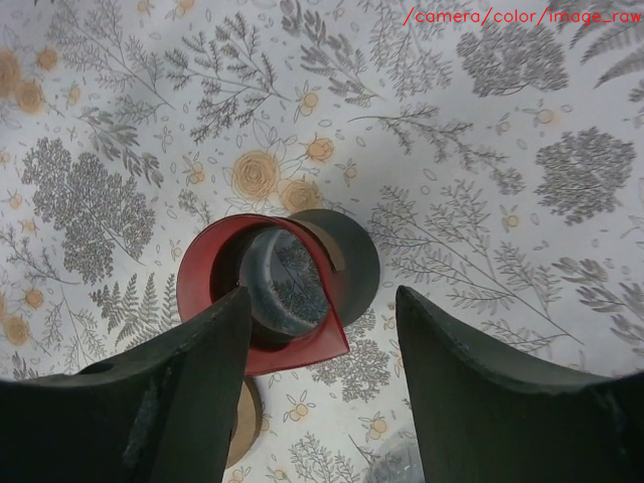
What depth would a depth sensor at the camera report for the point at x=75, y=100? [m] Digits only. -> 0.349
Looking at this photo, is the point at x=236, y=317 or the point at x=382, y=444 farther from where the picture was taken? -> point at x=382, y=444
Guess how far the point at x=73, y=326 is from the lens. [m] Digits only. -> 0.357
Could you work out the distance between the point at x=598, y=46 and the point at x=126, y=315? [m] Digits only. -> 0.410
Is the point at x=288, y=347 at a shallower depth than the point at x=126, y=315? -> yes
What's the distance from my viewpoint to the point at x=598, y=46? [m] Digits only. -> 0.252
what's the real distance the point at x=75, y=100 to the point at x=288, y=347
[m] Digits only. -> 0.317
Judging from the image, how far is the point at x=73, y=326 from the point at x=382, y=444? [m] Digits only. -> 0.290
